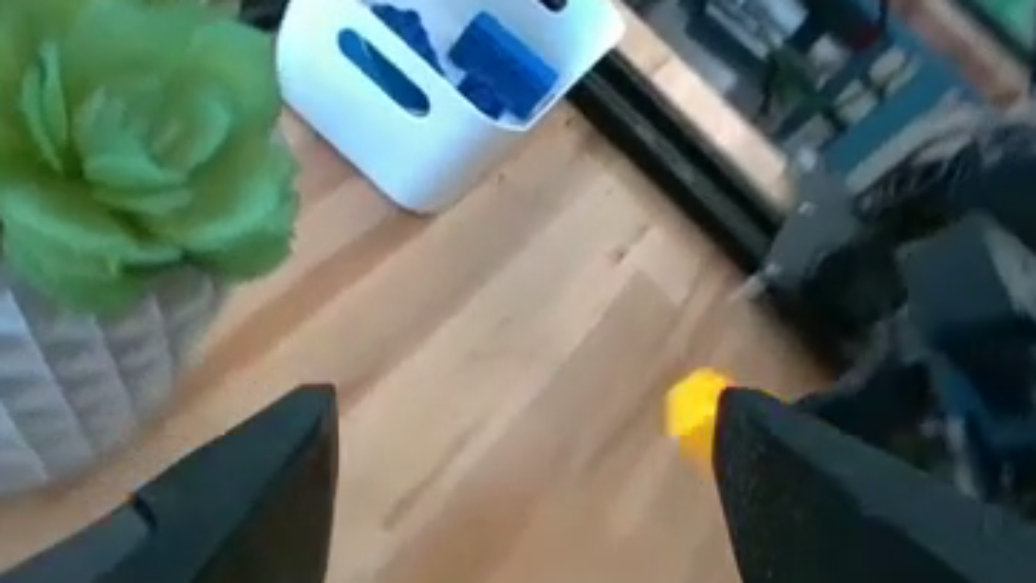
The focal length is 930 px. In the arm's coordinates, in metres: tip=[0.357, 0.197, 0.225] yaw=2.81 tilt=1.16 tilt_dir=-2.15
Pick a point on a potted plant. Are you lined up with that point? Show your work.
Potted plant: pixel (32, 163)
Spot straight below the gripper: below the picture
Gap right in the picture ~ -0.072 m
Gap up in the picture ~ 0.097 m
Picture right, in the arm's axes = (cos(yaw), sin(yaw)) = (cos(2.81), sin(2.81)) = (-0.946, 0.326)
Picture up, in the arm's axes = (-sin(yaw), cos(yaw)) = (-0.326, -0.946)
Move = gap right * picture right + gap up * picture up = -0.072 * (-0.946, 0.326) + 0.097 * (-0.326, -0.946) = (0.036, -0.115) m
Target = tip + move = (0.357, 0.197) + (0.036, -0.115) = (0.393, 0.082) m
Length of the move = sqrt(0.036**2 + (-0.115)**2) = 0.121 m
Lined up (within 0.02 m)? 0.121 >= 0.02, so no
